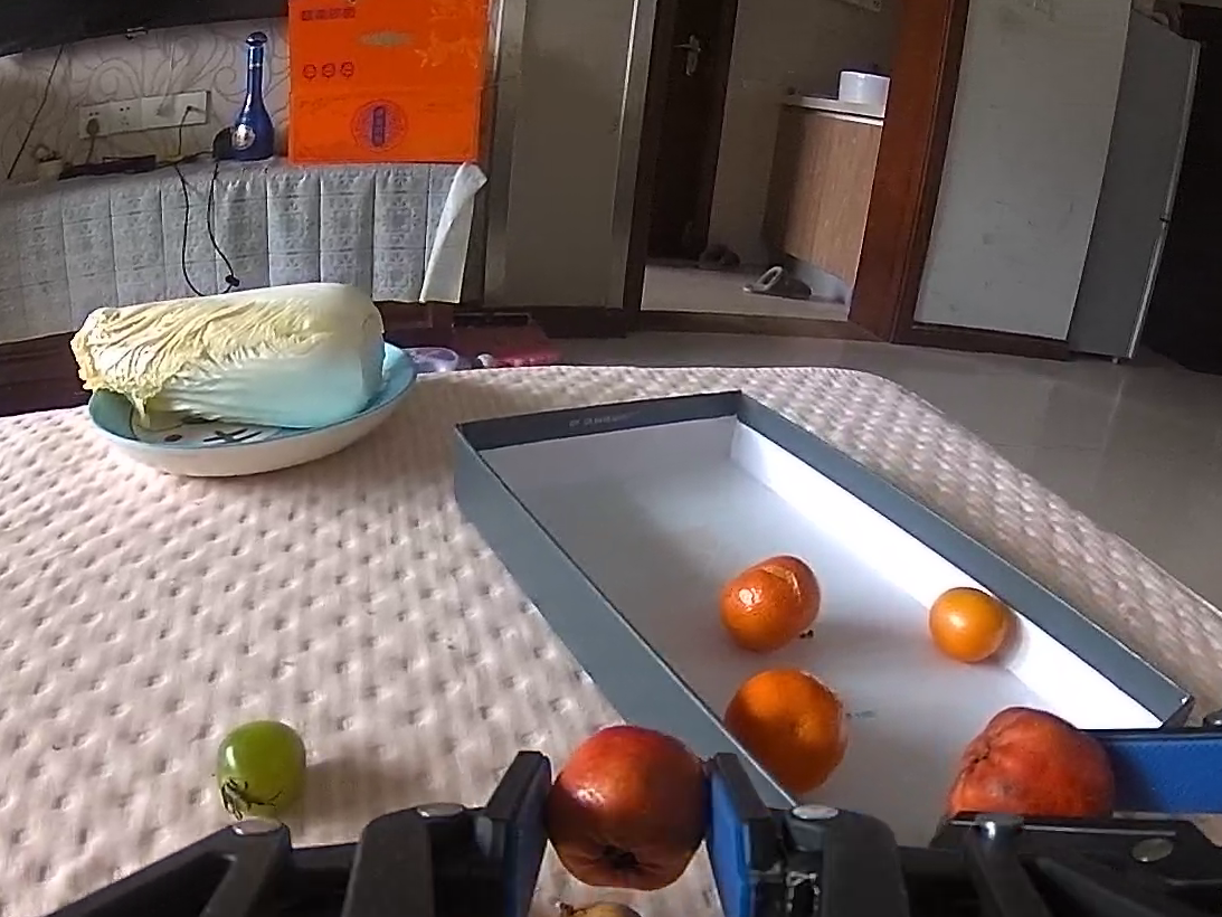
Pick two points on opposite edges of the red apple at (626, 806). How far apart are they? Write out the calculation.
Actual size ≈ 3.0 cm
Opposite edges: (626, 725), (626, 889)
Size in the image = 889 - 725 = 164 px
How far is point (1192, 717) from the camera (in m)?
0.316
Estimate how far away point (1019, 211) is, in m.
2.494
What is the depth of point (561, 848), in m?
0.142
